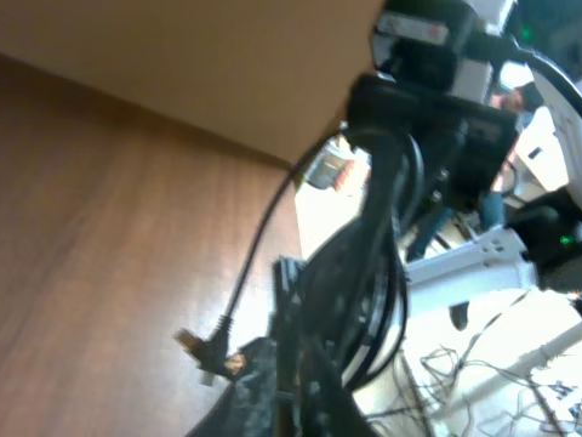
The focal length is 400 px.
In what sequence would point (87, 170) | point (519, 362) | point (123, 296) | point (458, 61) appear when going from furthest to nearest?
point (519, 362) → point (87, 170) → point (123, 296) → point (458, 61)

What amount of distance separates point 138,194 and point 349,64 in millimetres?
511

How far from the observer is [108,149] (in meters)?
0.73

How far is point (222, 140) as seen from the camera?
3.081 feet

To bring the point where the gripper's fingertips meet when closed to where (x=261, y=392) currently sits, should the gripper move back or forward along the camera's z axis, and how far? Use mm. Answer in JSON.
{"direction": "back", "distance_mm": 27}

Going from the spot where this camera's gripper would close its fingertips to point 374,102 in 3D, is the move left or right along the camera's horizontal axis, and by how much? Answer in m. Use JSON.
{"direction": "right", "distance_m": 0.048}

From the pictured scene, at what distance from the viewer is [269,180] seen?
912mm

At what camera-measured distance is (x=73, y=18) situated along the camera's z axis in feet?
2.50

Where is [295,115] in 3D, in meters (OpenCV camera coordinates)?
(0.010, -0.240, 0.922)

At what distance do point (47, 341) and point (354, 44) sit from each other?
745mm

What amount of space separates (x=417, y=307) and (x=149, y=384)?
0.33 m

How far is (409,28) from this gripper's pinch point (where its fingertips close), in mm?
154

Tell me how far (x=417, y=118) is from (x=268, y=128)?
74.9cm

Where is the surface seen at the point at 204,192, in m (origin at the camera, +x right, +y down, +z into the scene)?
(-0.169, -0.051, 0.772)

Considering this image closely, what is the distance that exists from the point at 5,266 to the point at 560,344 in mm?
1605

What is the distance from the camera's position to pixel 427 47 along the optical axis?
7.17 inches

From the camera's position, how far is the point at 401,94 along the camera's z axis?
0.23m

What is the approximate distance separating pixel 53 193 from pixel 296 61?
531 millimetres

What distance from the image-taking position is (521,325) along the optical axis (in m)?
1.51

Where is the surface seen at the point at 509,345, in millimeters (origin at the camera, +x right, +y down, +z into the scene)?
(864, 501, 1531)

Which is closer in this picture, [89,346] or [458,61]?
[458,61]

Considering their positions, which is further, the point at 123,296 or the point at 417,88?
the point at 123,296

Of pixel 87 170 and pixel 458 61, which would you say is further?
pixel 87 170

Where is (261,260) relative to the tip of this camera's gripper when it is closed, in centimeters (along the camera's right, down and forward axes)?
(-5.4, 4.1, 61.6)

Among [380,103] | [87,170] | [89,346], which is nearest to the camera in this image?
[380,103]

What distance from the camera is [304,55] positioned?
82.9 cm

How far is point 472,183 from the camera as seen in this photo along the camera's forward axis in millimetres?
242
